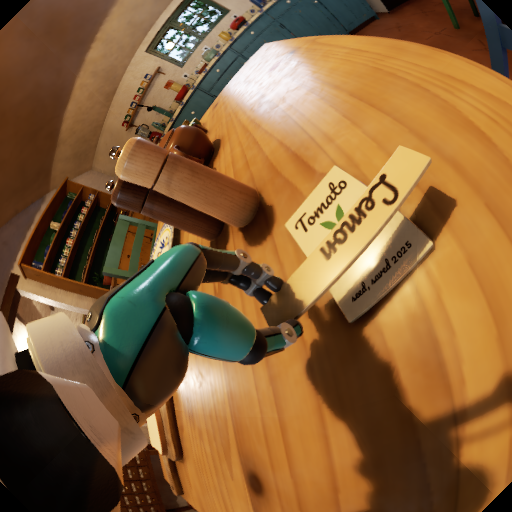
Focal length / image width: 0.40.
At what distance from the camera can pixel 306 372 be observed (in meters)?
0.136

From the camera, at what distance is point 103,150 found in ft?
7.438

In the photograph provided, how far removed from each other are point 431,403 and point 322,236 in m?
0.142

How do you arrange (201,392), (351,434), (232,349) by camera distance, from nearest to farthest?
(232,349)
(351,434)
(201,392)

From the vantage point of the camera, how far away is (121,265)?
175.0cm

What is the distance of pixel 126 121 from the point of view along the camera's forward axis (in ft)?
6.614

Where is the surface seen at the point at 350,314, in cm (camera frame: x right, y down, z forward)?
(6.2, 3.8, 12.1)

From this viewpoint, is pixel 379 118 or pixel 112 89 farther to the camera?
pixel 112 89

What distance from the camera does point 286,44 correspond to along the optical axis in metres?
0.369

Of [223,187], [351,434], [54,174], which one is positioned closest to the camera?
[351,434]

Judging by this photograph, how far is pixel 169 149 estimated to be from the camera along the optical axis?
386mm

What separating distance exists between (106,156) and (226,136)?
3.261 metres

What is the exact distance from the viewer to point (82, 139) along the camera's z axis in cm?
176.2

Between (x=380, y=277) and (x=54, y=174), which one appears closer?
(x=380, y=277)

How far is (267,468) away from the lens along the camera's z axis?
12.2 cm

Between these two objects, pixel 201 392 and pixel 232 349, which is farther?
pixel 201 392

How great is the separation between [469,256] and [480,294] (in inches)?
0.89

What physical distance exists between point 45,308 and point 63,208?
253.8 cm

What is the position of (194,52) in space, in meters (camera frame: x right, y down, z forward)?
(-0.748, -2.476, 1.538)

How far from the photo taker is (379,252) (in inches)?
4.55

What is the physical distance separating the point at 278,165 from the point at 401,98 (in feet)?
0.535

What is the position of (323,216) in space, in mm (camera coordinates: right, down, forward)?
(55, -32, 159)

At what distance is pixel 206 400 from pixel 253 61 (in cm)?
102.0
